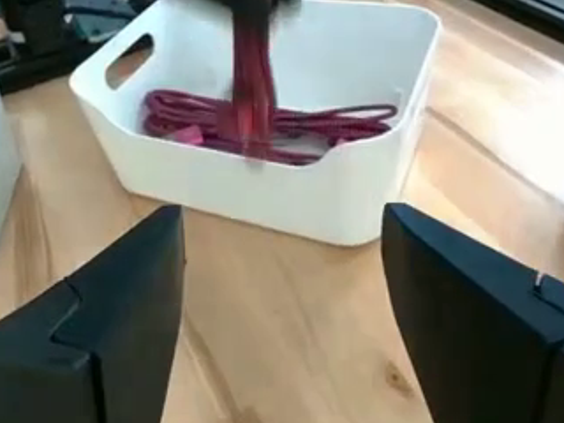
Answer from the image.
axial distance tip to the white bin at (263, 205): 0.19 m
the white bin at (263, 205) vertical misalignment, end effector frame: down: 0.09 m
